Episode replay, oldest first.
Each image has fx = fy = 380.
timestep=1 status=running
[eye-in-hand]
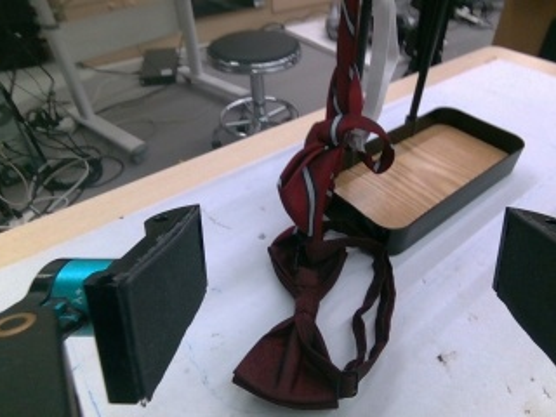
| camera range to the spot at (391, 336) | 0.234 m |
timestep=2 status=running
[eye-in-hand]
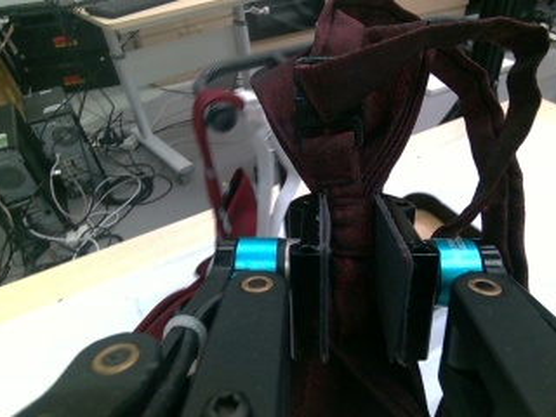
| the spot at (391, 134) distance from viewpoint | 0.094 m |
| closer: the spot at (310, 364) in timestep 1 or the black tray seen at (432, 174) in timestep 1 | the spot at (310, 364) in timestep 1 |
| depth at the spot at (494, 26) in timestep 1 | 2.637 m |
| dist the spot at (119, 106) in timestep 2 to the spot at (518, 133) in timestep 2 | 2.465 m |
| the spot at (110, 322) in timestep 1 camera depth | 0.068 m |
